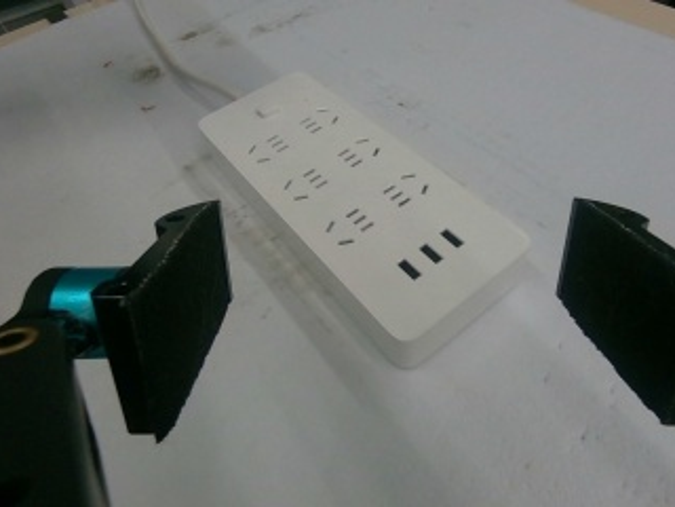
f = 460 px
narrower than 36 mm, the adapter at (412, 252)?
No.

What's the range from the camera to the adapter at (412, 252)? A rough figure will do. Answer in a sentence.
The adapter at (412, 252) lies at roughly 22 cm from the camera.

